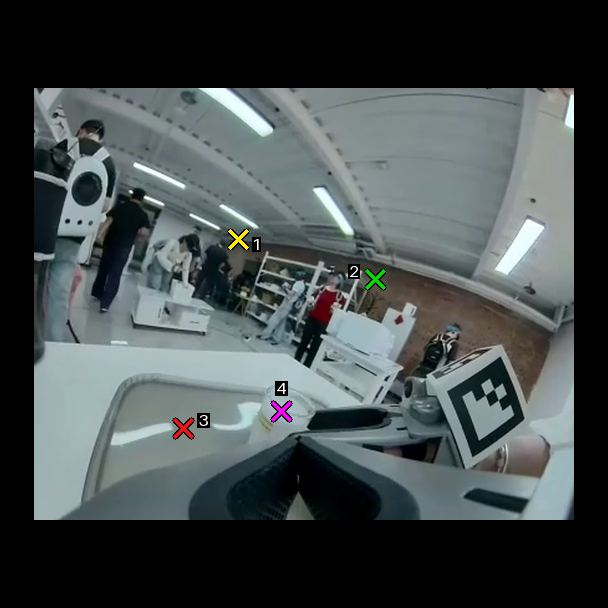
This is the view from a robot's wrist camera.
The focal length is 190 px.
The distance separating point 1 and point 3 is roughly 670 cm.
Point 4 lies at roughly 16 cm from the camera.
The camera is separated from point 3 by 16 cm.
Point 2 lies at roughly 413 cm from the camera.
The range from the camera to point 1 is 611 cm.
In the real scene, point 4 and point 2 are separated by 434 cm, point to point.
